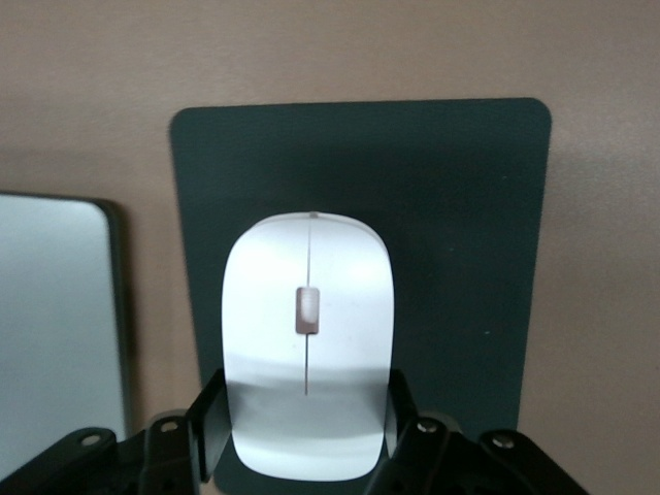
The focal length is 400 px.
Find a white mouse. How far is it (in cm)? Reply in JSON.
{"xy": [307, 288], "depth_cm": 12.8}
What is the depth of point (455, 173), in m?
0.172
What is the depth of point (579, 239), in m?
0.180
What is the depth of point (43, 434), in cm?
20.0
